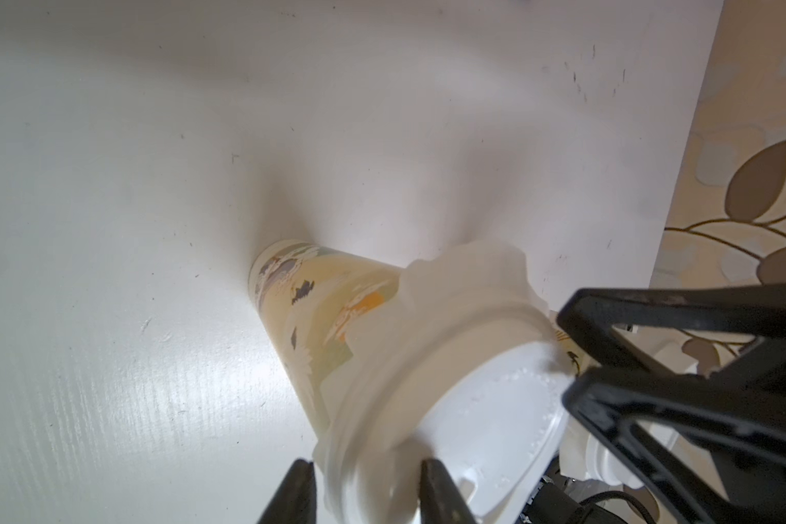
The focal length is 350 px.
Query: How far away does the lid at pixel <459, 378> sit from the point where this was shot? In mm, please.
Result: It's roughly 93 millimeters from the lens.
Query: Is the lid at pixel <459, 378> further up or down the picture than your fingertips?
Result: In the picture, the lid at pixel <459, 378> appears further up.
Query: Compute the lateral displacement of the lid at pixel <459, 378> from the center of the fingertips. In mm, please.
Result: About 24 millimeters right.
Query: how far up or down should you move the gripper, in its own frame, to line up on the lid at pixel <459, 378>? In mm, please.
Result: Shift 25 millimeters up to line up.
